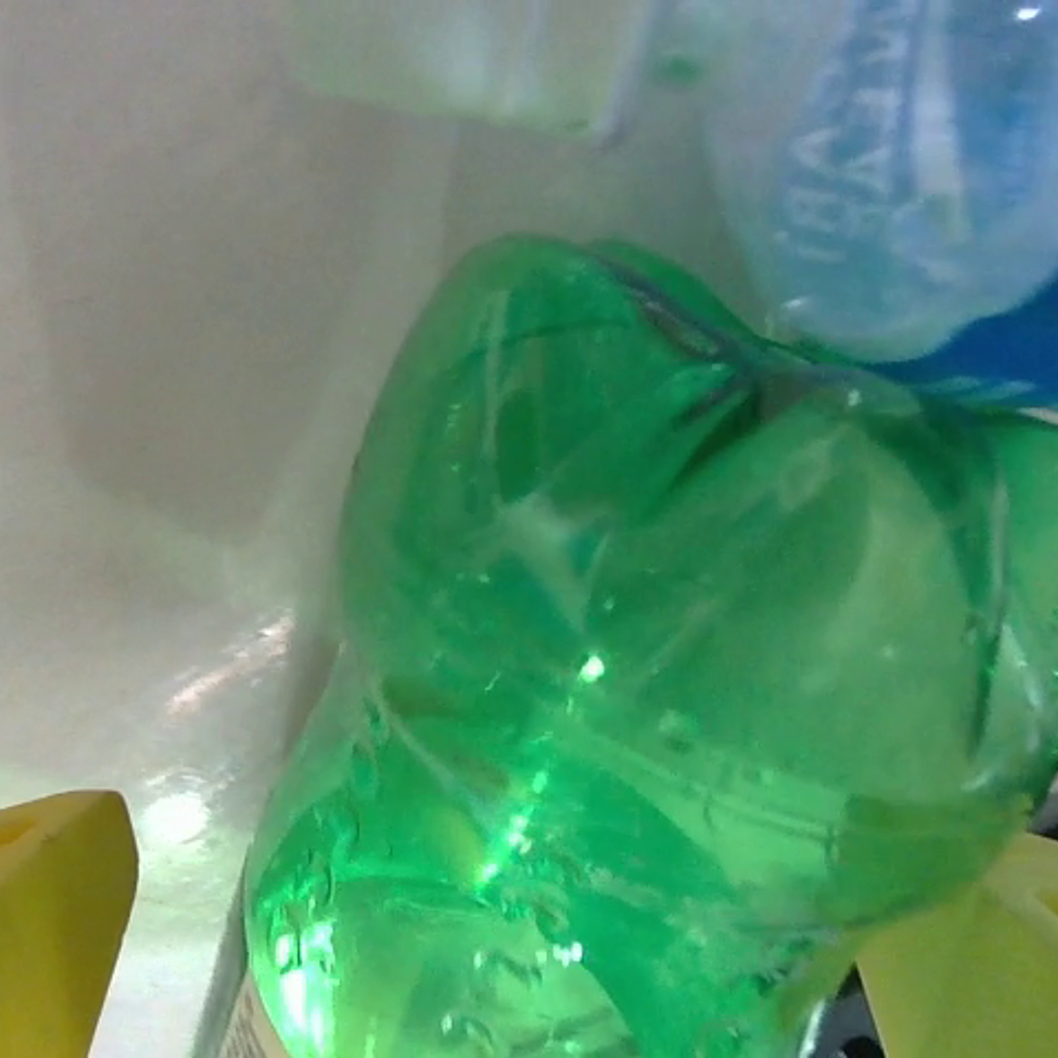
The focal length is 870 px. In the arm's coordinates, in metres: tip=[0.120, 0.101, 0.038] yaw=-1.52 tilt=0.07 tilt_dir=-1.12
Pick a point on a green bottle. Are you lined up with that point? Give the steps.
Green bottle: pixel (735, 633)
Spot straight below the gripper: (491, 838)
Error right in the image ≈ 0.019 m
Error up in the image ≈ 0.033 m
Image right, in the arm's axes = (cos(yaw), sin(yaw)) = (cos(-1.52), sin(-1.52)) = (0.051, -0.999)
Image up, in the arm's axes = (-sin(yaw), cos(yaw)) = (0.999, 0.051)
Move = error right · image right + error up · image up = 0.019 · (0.051, -0.999) + 0.033 · (0.999, 0.051) = (0.034, -0.017) m
Target = tip + move = (0.120, 0.101) + (0.034, -0.017) = (0.154, 0.084) m
Distance to move = √(0.034² + (-0.017)²) = 0.038 m
Lined up (within 0.02 m)? 0.038 ≥ 0.02, so no
